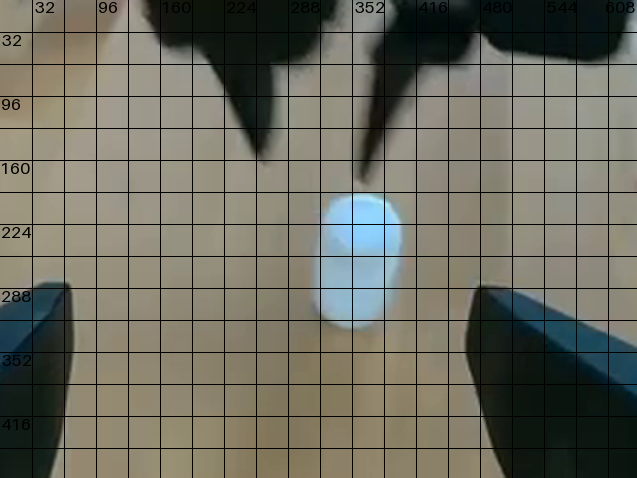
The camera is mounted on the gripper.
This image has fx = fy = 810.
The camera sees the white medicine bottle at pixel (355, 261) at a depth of 13.0 inches.
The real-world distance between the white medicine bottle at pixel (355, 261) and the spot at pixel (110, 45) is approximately 9.3 inches.
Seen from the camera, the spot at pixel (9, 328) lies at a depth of 3.4 inches.
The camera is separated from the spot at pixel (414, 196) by 16.5 inches.
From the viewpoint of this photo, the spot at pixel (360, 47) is 18.9 inches away.
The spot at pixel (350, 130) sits 17.5 inches from the camera.
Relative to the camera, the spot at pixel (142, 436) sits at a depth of 13.3 inches.
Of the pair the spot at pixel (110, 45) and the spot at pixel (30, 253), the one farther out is the spot at pixel (110, 45).
